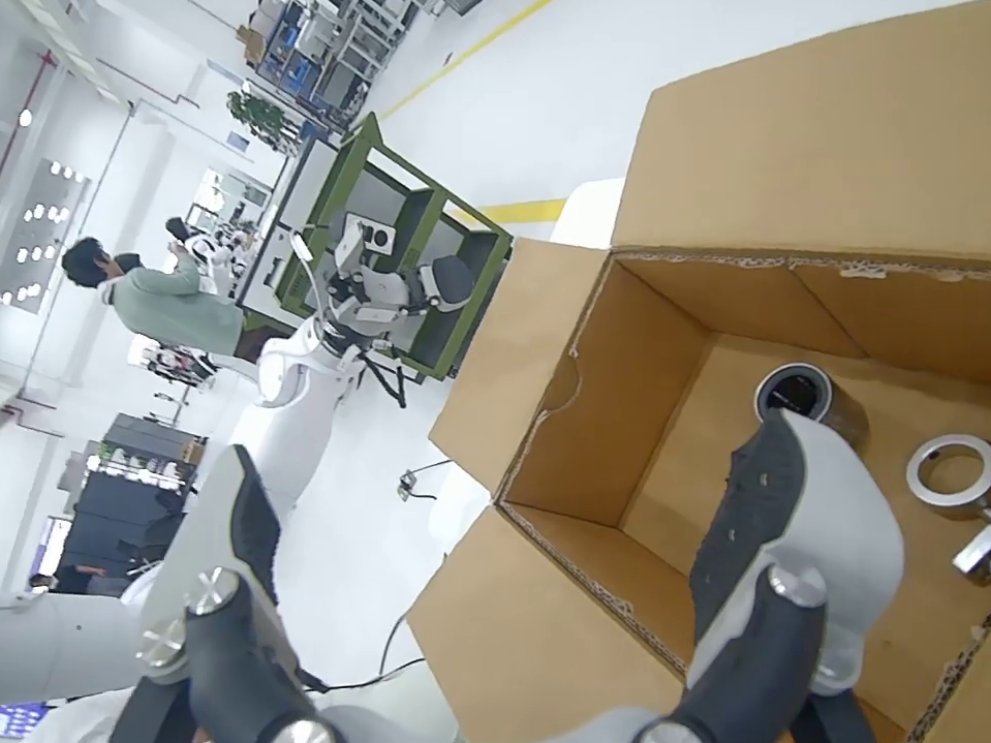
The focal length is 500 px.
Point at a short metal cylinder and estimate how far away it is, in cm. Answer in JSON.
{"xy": [801, 389], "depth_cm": 33.7}
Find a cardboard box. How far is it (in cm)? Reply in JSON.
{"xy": [934, 207], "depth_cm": 20.8}
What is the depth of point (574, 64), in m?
2.238
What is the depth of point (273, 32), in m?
4.987
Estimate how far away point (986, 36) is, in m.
0.189
